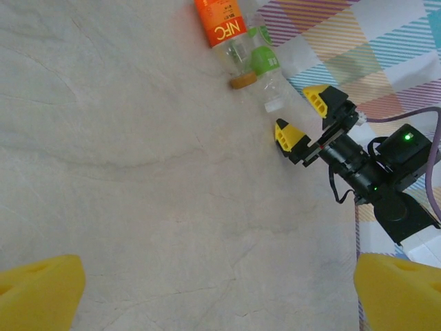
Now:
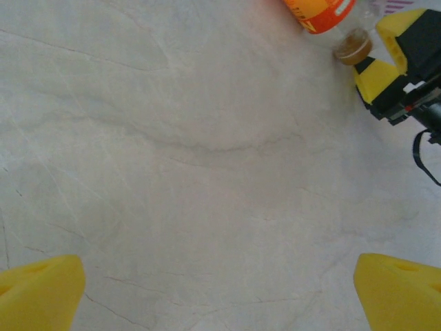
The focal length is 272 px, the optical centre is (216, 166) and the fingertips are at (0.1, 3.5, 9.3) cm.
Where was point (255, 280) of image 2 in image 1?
[172, 274]
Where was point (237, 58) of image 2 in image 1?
[139, 90]
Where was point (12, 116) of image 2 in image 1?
out of view
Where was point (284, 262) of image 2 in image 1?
[197, 256]
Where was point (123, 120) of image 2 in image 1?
[36, 146]
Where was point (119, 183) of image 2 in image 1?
[35, 200]
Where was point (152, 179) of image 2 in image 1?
[67, 195]
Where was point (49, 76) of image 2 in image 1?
out of view
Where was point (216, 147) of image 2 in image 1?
[125, 164]
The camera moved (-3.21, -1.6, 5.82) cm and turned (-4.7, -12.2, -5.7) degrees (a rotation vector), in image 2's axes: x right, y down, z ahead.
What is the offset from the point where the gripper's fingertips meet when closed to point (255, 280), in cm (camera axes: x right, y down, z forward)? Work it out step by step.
Same point in image 1: (172, 274)
Lens distortion: small
Corrected for the turn = (172, 274) rotated by (4.7, 12.2, 5.7) degrees = (222, 246)
Disparity in y = 246 - 280 = -34 px
Pixels from centre = 246 - 166 = 80 px
Depth = (focal length * move down - pixels from centre * move ahead) / disparity = (272 * (-1.6) - 80 * 5.82) / (-34) = (-435.2 - 465.6) / (-34) = -900.8 / (-34) = 26.5 cm
Right of the camera = (x - centre x) * depth / focal length = (255 - 216) * 26.5 / 272 = 3.8 cm
Down from the camera = (y - centre y) * depth / focal length = (280 - 166) * 26.5 / 272 = 11.1 cm
Offset = (right, down, depth) - fingertips = (3.8, 11.1, 26.5) - (0.1, 3.5, 9.3) = (3.7, 7.6, 17.2) cm
Between the fingers? no
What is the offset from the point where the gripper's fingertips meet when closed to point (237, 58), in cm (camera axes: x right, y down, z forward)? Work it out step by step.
Same point in image 1: (139, 90)
Lens distortion: small
Corrected for the turn = (139, 90) rotated by (4.7, 12.2, 5.7) degrees = (206, 64)
Disparity in x = 206 - 237 = -31 px
Pixels from centre = 206 - 216 = -10 px
Depth = (focal length * move right - pixels from centre * move ahead) / disparity = (272 * (-3.21) - (-10) * 5.82) / (-31) = (-873.12 - (-58.2)) / (-31) = -814.92 / (-31) = 26.3 cm
Right of the camera = (x - centre x) * depth / focal length = (237 - 216) * 26.3 / 272 = 2.0 cm
Down from the camera = (y - centre y) * depth / focal length = (58 - 166) * 26.3 / 272 = -10.4 cm
Offset = (right, down, depth) - fingertips = (2.0, -10.4, 26.3) - (0.1, 3.5, 9.3) = (1.9, -13.9, 17.0) cm
Between the fingers? no
